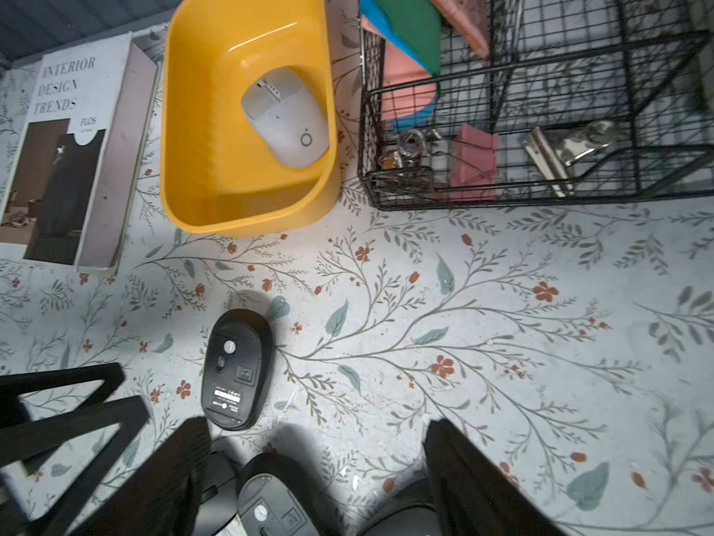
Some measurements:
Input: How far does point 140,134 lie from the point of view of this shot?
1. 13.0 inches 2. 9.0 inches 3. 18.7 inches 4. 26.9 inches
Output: 1
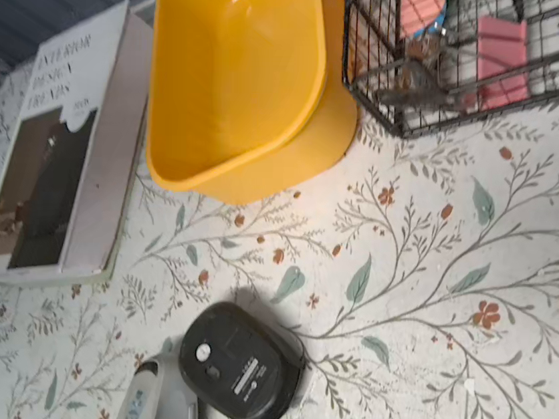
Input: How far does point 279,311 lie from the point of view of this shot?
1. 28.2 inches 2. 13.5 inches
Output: 2
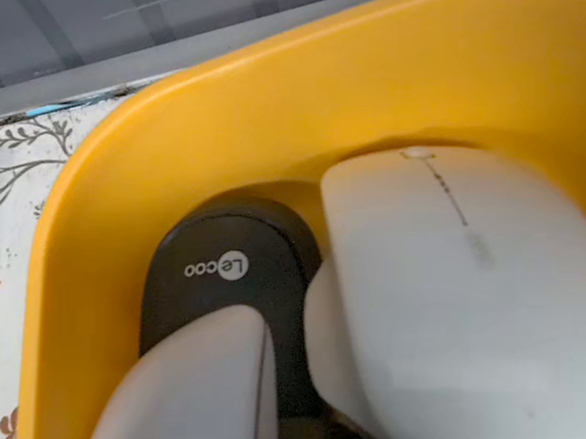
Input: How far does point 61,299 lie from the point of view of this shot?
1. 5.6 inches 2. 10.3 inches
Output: 1
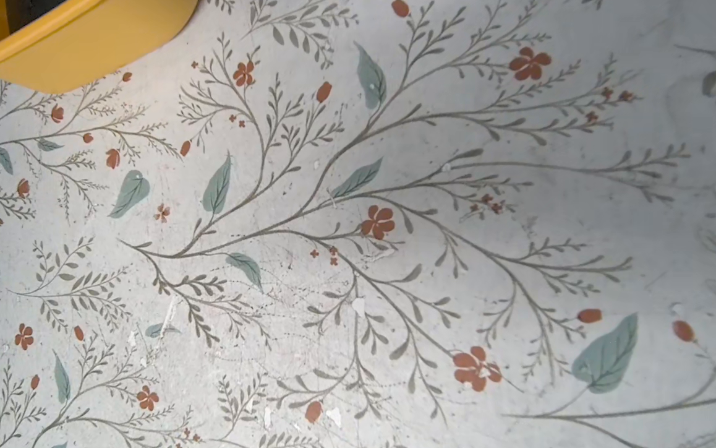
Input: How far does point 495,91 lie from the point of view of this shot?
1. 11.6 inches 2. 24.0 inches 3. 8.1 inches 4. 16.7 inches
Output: 3
